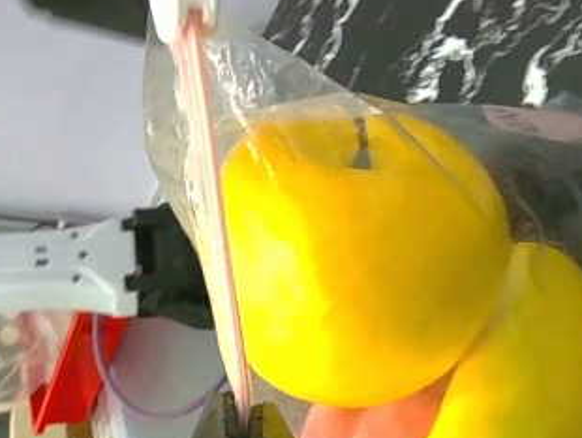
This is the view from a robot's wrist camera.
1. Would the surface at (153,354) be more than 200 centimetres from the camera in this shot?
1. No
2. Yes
1.
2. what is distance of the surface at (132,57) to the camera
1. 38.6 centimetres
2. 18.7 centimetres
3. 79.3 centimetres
3.
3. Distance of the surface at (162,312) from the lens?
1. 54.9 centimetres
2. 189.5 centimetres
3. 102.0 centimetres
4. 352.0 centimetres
1.
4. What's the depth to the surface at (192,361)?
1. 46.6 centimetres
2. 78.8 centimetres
2.
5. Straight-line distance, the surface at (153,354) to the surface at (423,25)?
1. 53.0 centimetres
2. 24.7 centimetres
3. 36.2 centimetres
1.
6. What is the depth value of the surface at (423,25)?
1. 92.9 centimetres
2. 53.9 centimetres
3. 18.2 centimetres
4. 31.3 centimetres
2.
